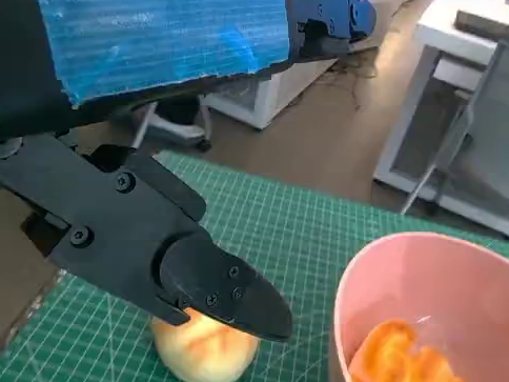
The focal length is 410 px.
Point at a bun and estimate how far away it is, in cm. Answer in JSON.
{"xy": [203, 354], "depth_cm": 26.2}
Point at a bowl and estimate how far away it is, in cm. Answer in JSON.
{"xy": [486, 298], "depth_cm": 31.0}
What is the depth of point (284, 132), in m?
1.714
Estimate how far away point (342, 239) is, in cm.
43.9
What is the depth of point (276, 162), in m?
1.517
